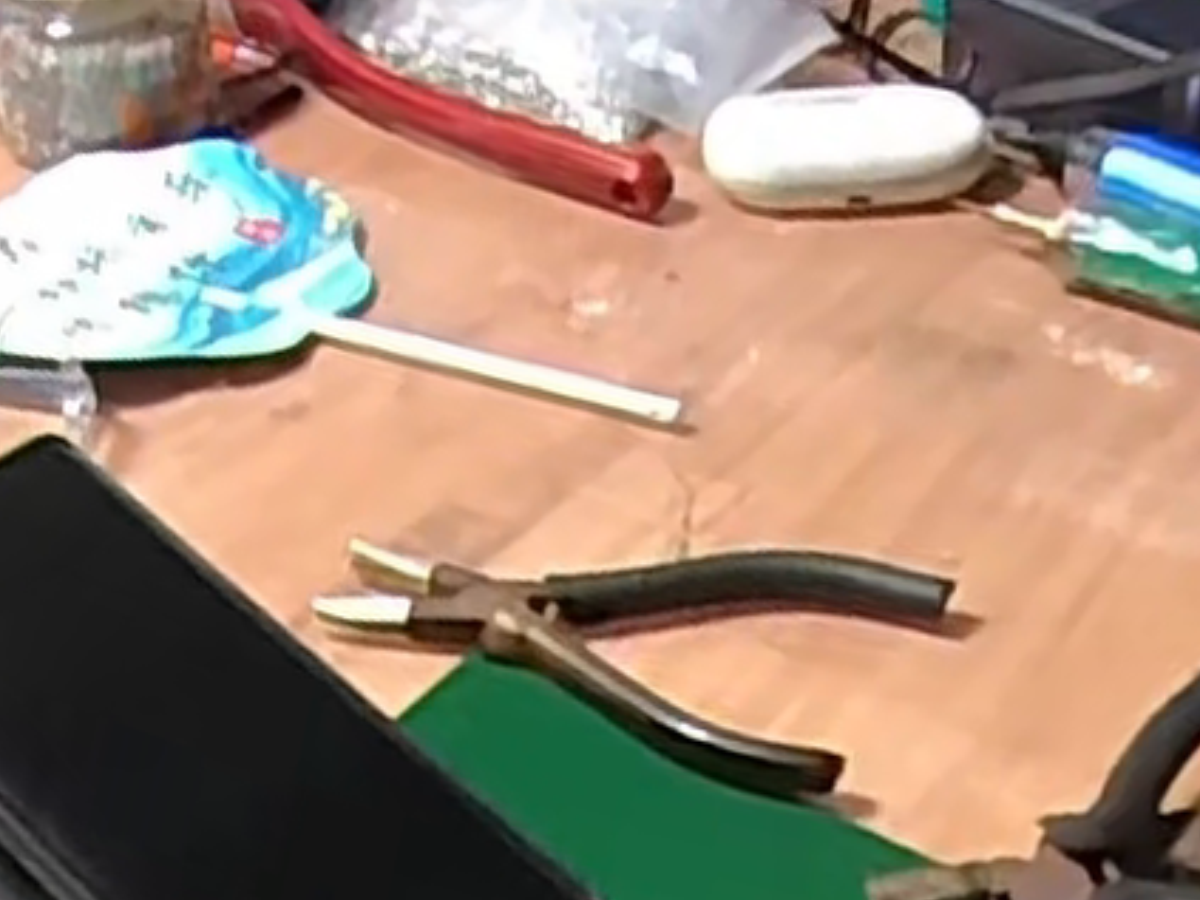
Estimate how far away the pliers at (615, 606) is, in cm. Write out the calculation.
Edges: (313, 614), (945, 626)
True span across the line of sight: about 15.4 cm
Apparent span = sqrt((945 - 313)^2 + (626 - 614)^2) = 632 px
Focal length: about 2020 px
Distance = focal length * true span / apparent span = 2020 * 15.4 / 632 = 49.2 cm
